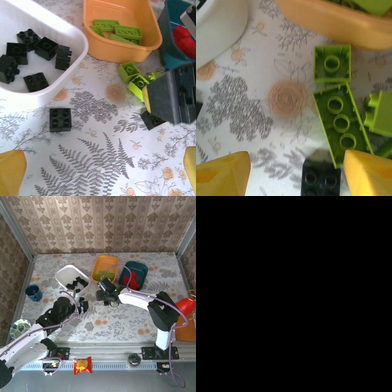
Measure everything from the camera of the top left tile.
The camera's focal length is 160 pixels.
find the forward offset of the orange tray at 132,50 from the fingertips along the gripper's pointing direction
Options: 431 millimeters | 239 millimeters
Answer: 239 millimeters
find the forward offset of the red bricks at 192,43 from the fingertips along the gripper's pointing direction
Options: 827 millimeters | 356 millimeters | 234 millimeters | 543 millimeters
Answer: 356 millimeters
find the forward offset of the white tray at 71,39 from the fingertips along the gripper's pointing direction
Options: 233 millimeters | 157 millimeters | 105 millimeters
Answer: 233 millimeters
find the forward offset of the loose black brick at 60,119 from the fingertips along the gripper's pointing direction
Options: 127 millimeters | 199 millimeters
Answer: 127 millimeters
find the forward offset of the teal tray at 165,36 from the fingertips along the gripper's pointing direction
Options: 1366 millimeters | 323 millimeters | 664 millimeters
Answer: 323 millimeters
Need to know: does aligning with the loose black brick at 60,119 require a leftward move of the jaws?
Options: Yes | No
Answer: Yes
